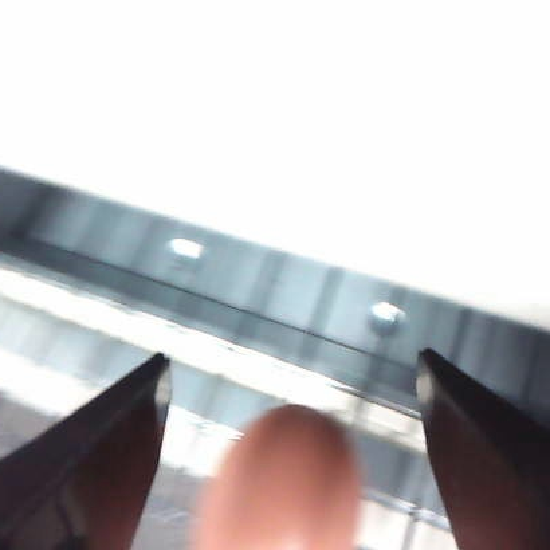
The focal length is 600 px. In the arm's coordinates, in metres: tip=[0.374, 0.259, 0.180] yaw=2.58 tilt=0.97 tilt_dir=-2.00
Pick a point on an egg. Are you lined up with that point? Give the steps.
Egg: pixel (282, 484)
Where the gripper would land, going straight down: (297, 371)
Error right in the image ~ -0.011 m
Error up in the image ~ -0.012 m
Image right, in the arm's axes = (cos(yaw), sin(yaw)) = (cos(2.58), sin(2.58)) = (-0.846, 0.533)
Image up, in the arm's axes = (-sin(yaw), cos(yaw)) = (-0.533, -0.846)
Move = error right * image right + error up * image up = -0.011 * (-0.846, 0.533) + (-0.012) * (-0.533, -0.846) = (0.016, 0.004) m
New position = tip + move = (0.374, 0.259) + (0.016, 0.004) = (0.390, 0.263) m
Length of the move = sqrt(0.016**2 + 0.004**2) = 0.016 m
Lined up (within 0.02 m)? 0.016 < 0.02, so yes
